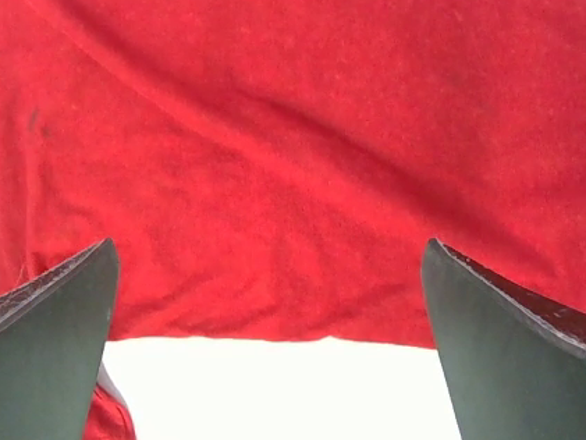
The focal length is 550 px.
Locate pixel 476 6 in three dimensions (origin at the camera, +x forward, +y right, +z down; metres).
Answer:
(0.276, 0.095, -0.110)

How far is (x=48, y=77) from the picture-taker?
349 mm

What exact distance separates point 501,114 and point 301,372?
0.19 metres

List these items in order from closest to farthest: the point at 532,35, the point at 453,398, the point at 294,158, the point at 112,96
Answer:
the point at 453,398 → the point at 532,35 → the point at 294,158 → the point at 112,96

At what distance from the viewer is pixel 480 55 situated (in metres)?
0.28

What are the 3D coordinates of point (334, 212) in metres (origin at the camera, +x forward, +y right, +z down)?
(0.314, 0.024, -0.005)

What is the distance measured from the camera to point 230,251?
1.101ft

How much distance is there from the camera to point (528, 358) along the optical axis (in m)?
0.09

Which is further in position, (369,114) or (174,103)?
(174,103)

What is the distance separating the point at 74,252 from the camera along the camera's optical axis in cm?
36.5

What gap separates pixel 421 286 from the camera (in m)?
0.31

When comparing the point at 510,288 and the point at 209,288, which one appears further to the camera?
the point at 209,288

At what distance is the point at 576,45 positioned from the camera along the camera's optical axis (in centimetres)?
26.7

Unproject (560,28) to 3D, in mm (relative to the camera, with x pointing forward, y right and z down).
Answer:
(267, 133, -95)

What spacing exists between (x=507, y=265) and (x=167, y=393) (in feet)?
0.75

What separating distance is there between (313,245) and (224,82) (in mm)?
110

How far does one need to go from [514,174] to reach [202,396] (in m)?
0.23

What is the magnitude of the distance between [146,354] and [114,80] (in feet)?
0.59

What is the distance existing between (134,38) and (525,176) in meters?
0.24

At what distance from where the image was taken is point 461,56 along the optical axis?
282mm

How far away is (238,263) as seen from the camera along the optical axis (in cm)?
33.6

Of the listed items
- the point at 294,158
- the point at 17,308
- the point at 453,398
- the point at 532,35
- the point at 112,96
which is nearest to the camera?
the point at 17,308

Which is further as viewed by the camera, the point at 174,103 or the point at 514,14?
the point at 174,103
